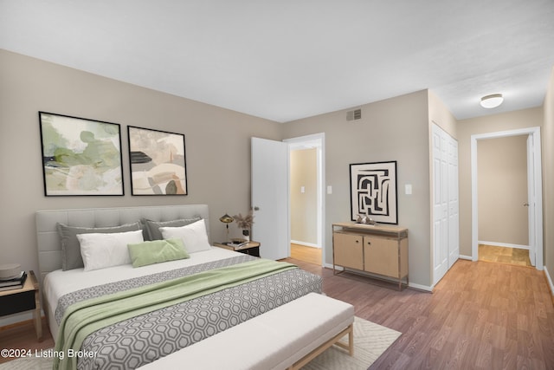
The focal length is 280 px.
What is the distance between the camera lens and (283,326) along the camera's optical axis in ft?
5.81

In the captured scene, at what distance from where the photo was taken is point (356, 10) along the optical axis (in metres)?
1.97

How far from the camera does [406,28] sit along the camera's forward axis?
2.18 metres

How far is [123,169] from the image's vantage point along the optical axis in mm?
3262

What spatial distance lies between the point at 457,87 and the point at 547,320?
266 cm

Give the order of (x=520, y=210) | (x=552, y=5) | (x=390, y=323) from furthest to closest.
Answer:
(x=520, y=210) → (x=390, y=323) → (x=552, y=5)

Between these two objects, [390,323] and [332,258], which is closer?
[390,323]

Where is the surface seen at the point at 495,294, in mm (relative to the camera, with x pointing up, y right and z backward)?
(-1323, 2651, -3367)

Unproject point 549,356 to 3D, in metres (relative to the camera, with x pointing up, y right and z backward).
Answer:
(-1.32, 2.09, -2.13)

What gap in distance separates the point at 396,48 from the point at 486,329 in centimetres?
269

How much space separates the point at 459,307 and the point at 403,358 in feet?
4.43

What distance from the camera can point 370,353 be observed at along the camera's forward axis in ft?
7.23

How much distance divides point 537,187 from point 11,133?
260 inches

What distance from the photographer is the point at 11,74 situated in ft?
8.43

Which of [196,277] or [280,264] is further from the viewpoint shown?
[280,264]

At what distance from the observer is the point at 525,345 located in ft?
7.50

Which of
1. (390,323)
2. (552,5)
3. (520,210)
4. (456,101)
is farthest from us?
(520,210)

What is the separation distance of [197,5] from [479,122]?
496 centimetres

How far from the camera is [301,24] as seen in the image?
2.13 meters

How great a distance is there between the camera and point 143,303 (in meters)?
1.78

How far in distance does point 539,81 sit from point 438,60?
1.57 metres

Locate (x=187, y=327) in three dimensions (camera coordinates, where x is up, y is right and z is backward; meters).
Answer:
(-0.82, -0.52, -1.61)

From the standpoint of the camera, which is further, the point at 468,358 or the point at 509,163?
the point at 509,163
